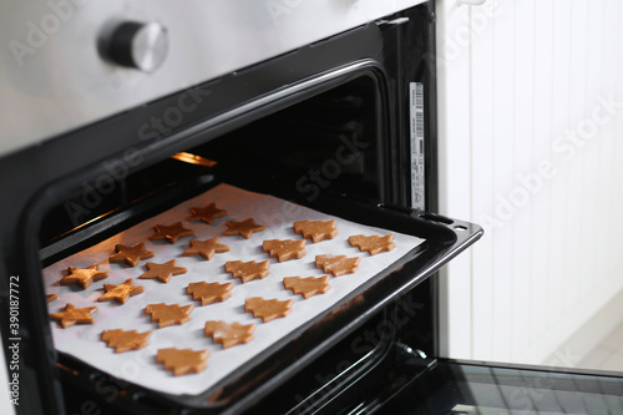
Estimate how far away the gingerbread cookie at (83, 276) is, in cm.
186.9
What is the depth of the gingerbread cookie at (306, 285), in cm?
180.2
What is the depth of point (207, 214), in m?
2.060
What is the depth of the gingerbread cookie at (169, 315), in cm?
176.6
